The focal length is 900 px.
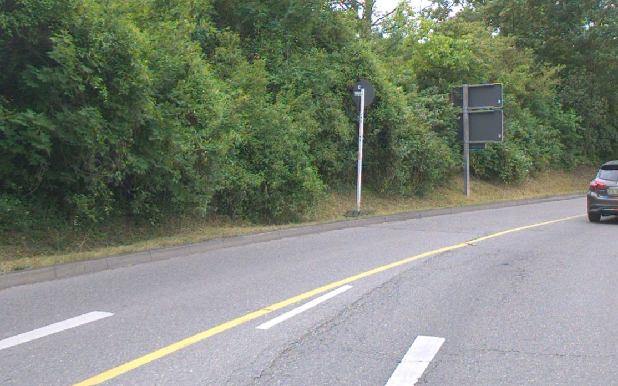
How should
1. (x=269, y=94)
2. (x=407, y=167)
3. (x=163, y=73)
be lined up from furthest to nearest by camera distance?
1. (x=407, y=167)
2. (x=269, y=94)
3. (x=163, y=73)

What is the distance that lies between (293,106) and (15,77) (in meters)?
7.80

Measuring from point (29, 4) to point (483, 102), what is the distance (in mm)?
19956

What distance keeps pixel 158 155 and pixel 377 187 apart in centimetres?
1228

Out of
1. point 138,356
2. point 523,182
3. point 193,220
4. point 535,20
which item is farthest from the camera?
point 535,20

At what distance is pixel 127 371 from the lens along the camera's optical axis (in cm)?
650

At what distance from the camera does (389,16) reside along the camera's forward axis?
32529 millimetres

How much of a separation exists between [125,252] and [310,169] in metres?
7.21

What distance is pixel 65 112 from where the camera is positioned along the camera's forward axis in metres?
13.2

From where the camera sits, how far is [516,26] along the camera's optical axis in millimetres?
40659

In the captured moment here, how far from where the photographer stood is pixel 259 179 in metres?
17.4

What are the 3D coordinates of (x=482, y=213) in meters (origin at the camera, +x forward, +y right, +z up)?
(23.74, 4.63, -0.53)

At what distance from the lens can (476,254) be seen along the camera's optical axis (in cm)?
1432

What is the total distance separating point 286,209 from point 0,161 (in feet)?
23.9

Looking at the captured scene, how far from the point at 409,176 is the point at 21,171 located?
50.6 ft

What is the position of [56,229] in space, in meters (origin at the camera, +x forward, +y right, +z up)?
(13.78, -3.76, -0.51)

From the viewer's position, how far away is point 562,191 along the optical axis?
106 ft

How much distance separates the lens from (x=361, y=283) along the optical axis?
430 inches

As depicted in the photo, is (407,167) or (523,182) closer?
(407,167)

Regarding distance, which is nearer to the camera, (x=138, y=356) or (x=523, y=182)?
(x=138, y=356)

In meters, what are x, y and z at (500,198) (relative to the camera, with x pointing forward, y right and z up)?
(28.19, 6.09, -0.19)

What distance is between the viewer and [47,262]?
1096 cm

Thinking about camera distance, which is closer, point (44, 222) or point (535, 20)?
point (44, 222)
